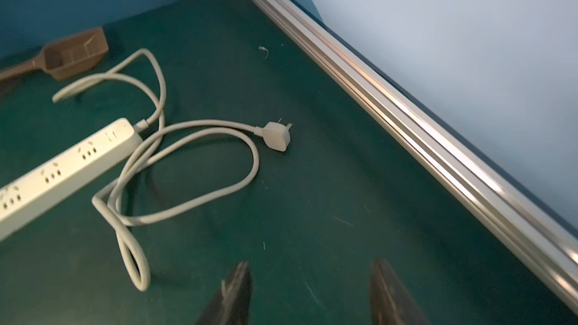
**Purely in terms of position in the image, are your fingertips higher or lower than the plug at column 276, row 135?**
Lower

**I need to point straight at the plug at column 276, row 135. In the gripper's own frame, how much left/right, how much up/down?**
40 millimetres left, 84 millimetres down

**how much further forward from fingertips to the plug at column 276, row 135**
Approximately 257 millimetres

